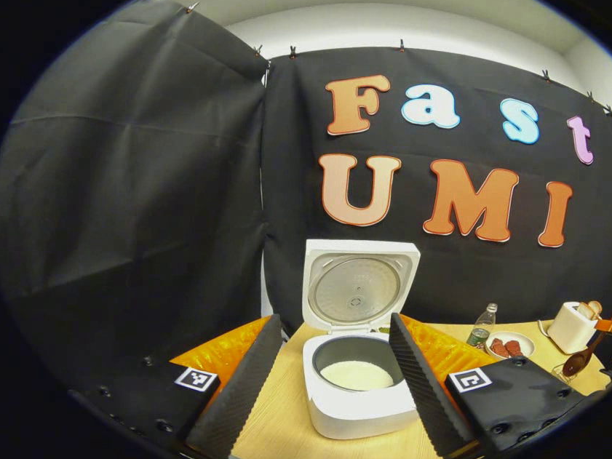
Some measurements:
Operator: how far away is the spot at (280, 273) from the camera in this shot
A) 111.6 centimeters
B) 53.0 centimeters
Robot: A) 111.6 centimeters
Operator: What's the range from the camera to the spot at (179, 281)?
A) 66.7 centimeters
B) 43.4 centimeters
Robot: A) 66.7 centimeters
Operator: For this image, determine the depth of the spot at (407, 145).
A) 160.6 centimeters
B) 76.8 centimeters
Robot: B) 76.8 centimeters
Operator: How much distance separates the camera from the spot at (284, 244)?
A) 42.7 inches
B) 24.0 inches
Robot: A) 42.7 inches
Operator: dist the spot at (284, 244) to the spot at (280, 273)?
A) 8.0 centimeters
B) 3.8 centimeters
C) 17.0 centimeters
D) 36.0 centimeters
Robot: C) 17.0 centimeters
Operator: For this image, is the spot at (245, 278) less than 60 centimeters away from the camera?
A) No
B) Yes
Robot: A) No
